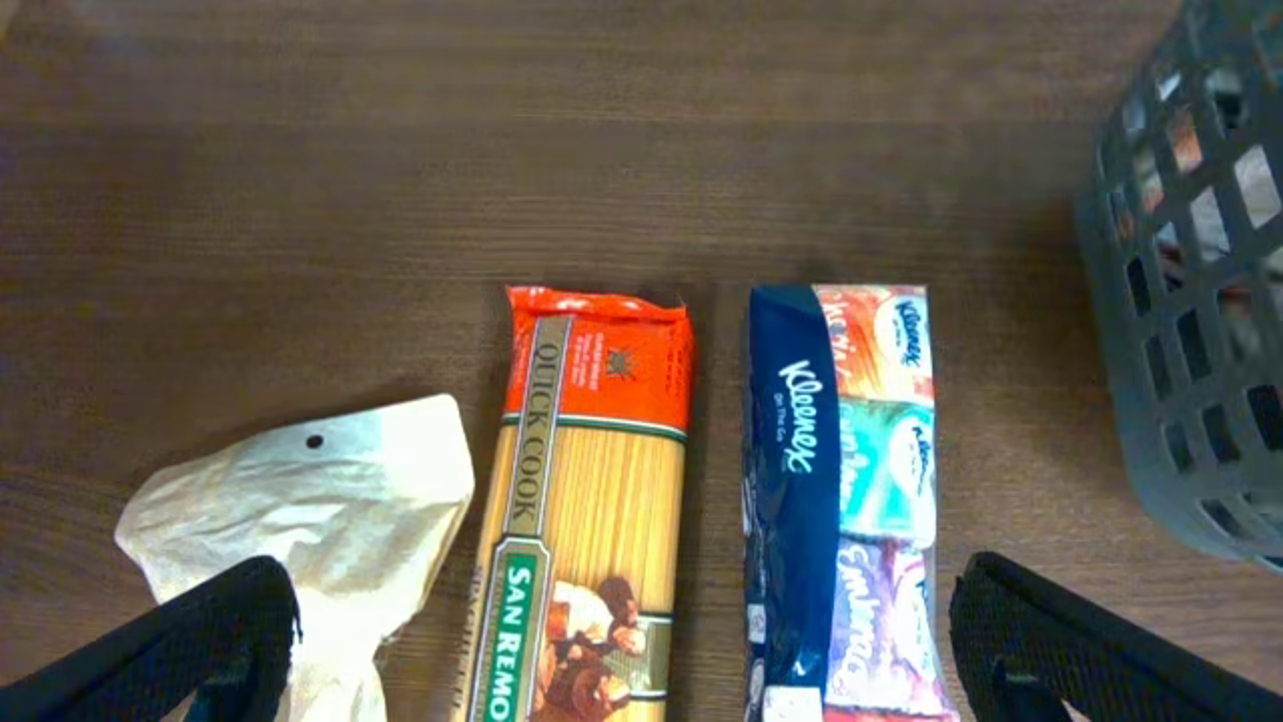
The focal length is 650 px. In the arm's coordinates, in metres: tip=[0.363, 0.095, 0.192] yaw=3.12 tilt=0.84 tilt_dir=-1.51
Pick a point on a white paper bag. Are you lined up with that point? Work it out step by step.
White paper bag: pixel (303, 524)
Where the gripper would land if it went straight down: (675, 613)
Gap right in the picture ≈ -0.157 m
Gap up in the picture ≈ 0.033 m
Picture right, in the arm's axes = (cos(yaw), sin(yaw)) = (cos(3.12), sin(3.12)) = (-1.000, 0.022)
Picture up, in the arm's axes = (-sin(yaw), cos(yaw)) = (-0.022, -1.000)
Move = gap right * picture right + gap up * picture up = -0.157 * (-1.000, 0.022) + 0.033 * (-0.022, -1.000) = (0.156, -0.036) m
New position = tip + move = (0.363, 0.095) + (0.156, -0.036) = (0.519, 0.059) m
Length of the move = sqrt(0.156^2 + (-0.036)^2) = 0.160 m
Lined up (within 0.02 m)? 0.160 >= 0.02, so no
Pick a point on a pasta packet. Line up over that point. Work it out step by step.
Pasta packet: pixel (584, 542)
Where the gripper would land if it went straight down: (675, 613)
Gap right in the picture ≈ -0.037 m
Gap up in the picture ≈ 0.027 m
Picture right, in the arm's axes = (cos(yaw), sin(yaw)) = (cos(3.12), sin(3.12)) = (-1.000, 0.022)
Picture up, in the arm's axes = (-sin(yaw), cos(yaw)) = (-0.022, -1.000)
Move = gap right * picture right + gap up * picture up = -0.037 * (-1.000, 0.022) + 0.027 * (-0.022, -1.000) = (0.036, -0.028) m
New position = tip + move = (0.363, 0.095) + (0.036, -0.028) = (0.399, 0.067) m
Length of the move = sqrt(0.036^2 + (-0.028)^2) = 0.046 m
Already lined up (within 0.02 m)? 0.046 >= 0.02, so no
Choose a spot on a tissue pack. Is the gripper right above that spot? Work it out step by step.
Tissue pack: pixel (842, 504)
Where the gripper would land if it went straight down: (675, 613)
Gap right in the picture ≈ 0.061 m
Gap up in the picture ≈ 0.036 m
Picture right, in the arm's axes = (cos(yaw), sin(yaw)) = (cos(3.12), sin(3.12)) = (-1.000, 0.022)
Picture up, in the arm's axes = (-sin(yaw), cos(yaw)) = (-0.022, -1.000)
Move = gap right * picture right + gap up * picture up = 0.061 * (-1.000, 0.022) + 0.036 * (-0.022, -1.000) = (-0.062, -0.035) m
New position = tip + move = (0.363, 0.095) + (-0.062, -0.035) = (0.301, 0.060) m
Length of the move = sqrt((-0.062)^2 + (-0.035)^2) = 0.071 m
Lined up (within 0.02 m)? 0.071 >= 0.02, so no
